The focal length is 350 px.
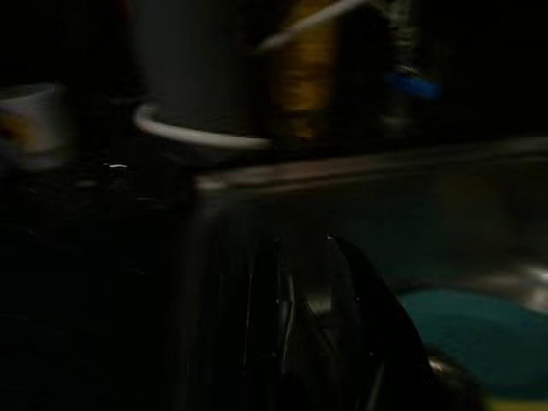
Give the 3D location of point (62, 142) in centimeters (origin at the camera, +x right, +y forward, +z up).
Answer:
(-25.3, 41.5, 6.6)

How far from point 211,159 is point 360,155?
166mm

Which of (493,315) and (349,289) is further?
(493,315)

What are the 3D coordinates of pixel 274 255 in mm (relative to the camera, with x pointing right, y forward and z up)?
(0, 88, -14)

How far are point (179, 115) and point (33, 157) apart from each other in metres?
0.18

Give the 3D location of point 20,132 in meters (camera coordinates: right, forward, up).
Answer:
(-0.275, 0.376, 0.071)

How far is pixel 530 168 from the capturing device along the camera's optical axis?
0.41 metres

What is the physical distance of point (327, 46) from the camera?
397 millimetres

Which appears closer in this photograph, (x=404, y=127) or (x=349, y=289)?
(x=349, y=289)

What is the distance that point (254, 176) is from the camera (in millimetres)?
378

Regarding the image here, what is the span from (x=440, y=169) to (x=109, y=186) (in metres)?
0.36

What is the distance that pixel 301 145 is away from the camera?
403 mm

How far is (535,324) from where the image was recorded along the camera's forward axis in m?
0.39

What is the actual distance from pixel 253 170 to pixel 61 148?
0.23 m

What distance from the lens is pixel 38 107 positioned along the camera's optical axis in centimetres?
38.1

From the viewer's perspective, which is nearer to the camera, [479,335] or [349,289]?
[349,289]

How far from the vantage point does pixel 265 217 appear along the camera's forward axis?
37.2 centimetres

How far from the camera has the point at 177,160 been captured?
368 millimetres

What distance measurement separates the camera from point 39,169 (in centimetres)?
38.5

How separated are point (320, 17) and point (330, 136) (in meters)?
0.13

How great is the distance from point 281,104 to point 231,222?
167 mm
